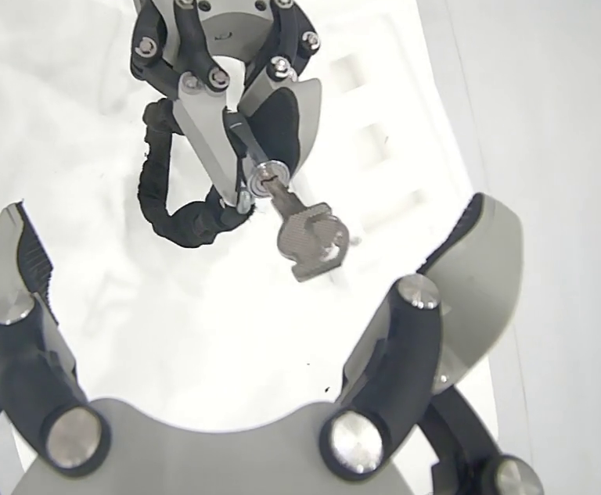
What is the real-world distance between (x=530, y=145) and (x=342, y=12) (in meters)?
1.248

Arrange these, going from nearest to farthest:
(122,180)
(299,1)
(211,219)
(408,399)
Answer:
(408,399) < (211,219) < (122,180) < (299,1)

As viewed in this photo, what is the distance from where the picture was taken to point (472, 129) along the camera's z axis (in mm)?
1326

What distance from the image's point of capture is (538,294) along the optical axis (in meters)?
1.497

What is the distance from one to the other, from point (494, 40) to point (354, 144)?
1.234m

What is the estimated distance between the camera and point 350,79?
0.439 m

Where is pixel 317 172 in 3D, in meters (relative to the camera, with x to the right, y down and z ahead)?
(0.018, -0.087, 0.439)

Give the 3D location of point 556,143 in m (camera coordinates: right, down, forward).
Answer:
(0.945, -0.385, 1.473)

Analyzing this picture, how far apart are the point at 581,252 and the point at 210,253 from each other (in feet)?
5.311

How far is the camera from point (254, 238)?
0.451 metres

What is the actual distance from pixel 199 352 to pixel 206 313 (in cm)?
4.5

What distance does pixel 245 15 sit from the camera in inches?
5.93

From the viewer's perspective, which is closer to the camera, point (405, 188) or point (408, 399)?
point (408, 399)

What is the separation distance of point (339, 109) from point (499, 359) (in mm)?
1308

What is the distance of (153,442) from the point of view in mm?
63

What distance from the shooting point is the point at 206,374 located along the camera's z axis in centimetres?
45.3

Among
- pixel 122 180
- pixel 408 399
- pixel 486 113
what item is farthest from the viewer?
pixel 486 113

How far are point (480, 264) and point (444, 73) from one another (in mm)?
1386

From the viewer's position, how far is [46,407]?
6.3cm

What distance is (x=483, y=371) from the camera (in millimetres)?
608

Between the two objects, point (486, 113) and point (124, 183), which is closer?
point (124, 183)

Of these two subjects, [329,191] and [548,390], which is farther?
[548,390]

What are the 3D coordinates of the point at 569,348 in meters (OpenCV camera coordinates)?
(0.983, 0.367, 1.579)
